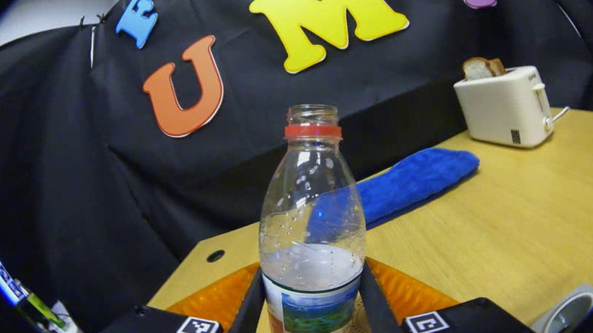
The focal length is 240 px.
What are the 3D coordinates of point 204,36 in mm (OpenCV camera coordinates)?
(-268, -417, 533)

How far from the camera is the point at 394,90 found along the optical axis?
1.528 ft

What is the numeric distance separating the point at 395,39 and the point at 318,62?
0.196 meters

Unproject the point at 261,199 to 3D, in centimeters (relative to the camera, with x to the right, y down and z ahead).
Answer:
(-9.4, 9.9, 61.4)

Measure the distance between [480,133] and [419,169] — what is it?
191mm

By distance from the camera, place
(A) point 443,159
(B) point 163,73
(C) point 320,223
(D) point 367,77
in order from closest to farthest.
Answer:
(C) point 320,223
(A) point 443,159
(D) point 367,77
(B) point 163,73

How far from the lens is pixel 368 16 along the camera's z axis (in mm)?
430

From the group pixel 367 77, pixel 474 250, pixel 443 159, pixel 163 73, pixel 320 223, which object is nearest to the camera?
pixel 320 223

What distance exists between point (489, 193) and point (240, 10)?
715 millimetres

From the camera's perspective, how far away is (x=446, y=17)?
14.90 inches

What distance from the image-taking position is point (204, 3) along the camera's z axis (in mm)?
498

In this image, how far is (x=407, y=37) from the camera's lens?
426 mm

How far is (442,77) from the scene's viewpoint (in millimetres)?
435

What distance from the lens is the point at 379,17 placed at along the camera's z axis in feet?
1.396

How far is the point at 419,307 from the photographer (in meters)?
0.073

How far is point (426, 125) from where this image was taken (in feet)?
1.587

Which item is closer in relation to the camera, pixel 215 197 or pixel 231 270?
pixel 231 270

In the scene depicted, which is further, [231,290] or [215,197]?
[215,197]

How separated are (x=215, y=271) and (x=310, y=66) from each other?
0.544m

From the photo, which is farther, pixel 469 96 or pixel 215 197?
pixel 215 197

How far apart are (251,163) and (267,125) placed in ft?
0.378

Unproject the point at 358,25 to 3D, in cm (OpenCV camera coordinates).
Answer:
(13.9, -37.5, 44.2)

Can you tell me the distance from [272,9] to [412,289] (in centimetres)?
65.0
